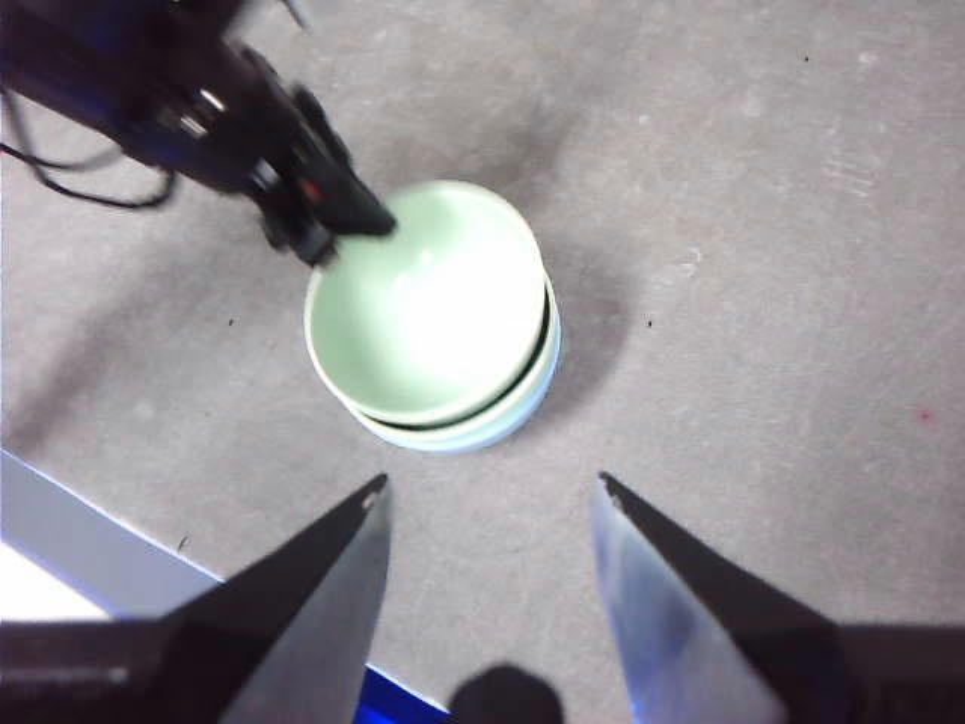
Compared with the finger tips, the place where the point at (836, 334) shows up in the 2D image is higher.
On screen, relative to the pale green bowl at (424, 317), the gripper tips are lower.
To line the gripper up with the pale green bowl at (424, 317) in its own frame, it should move 3.9 cm left and 4.5 cm down.
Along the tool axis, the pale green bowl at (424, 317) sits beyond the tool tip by 25.4 cm.
